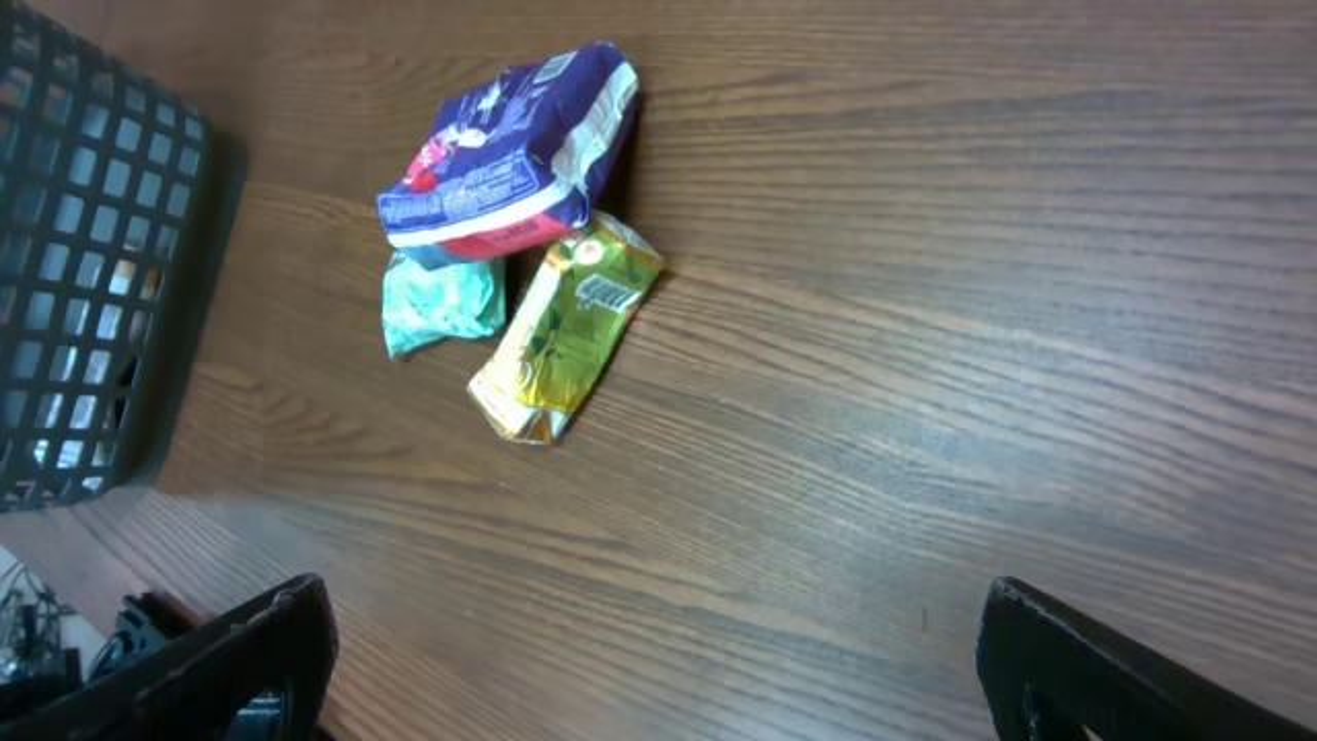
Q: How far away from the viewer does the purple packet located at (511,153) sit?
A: Around 0.326 m
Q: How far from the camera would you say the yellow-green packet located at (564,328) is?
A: Around 0.373 m
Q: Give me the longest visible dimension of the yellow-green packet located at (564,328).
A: Around 0.135 m
